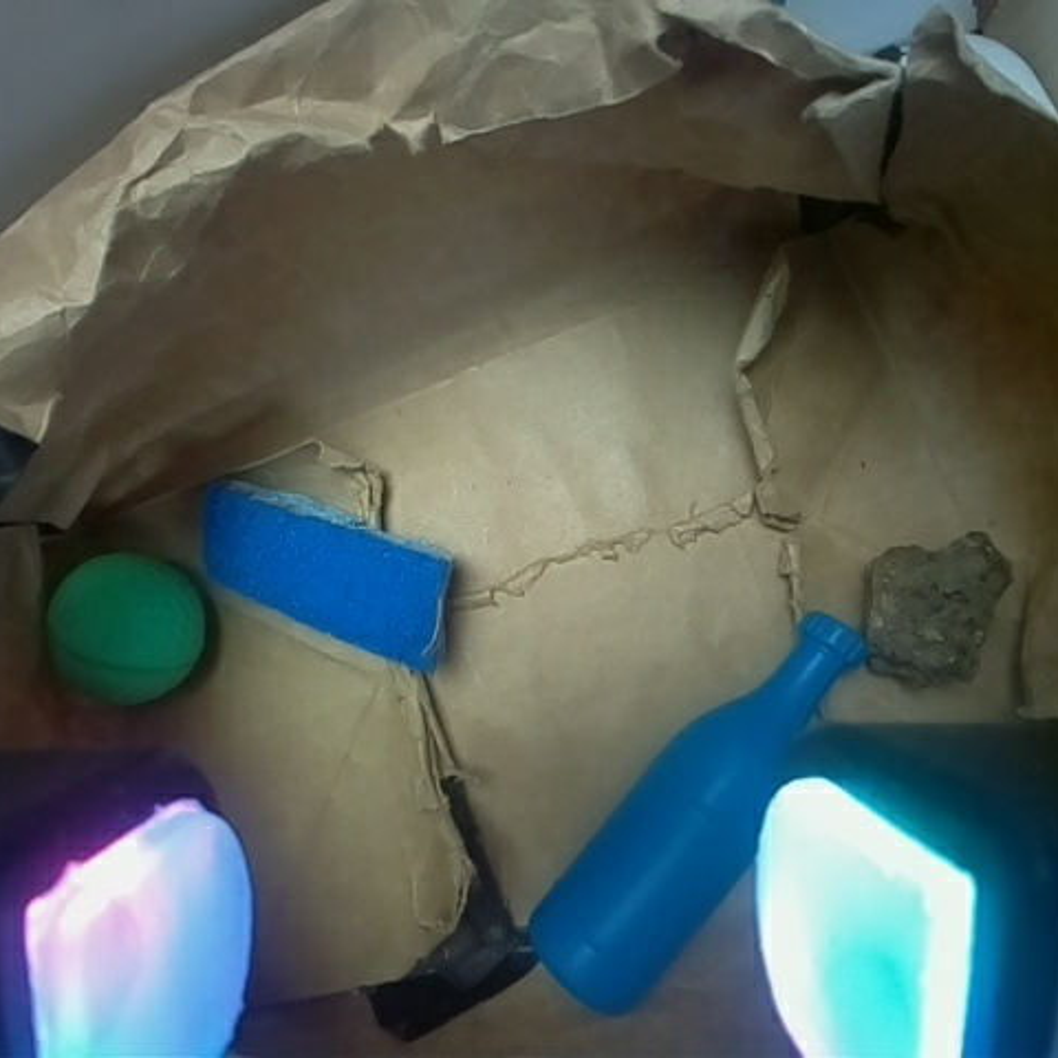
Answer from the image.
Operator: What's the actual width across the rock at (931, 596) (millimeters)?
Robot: approx. 29 mm
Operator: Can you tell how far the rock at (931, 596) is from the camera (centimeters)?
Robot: approx. 17.1 cm
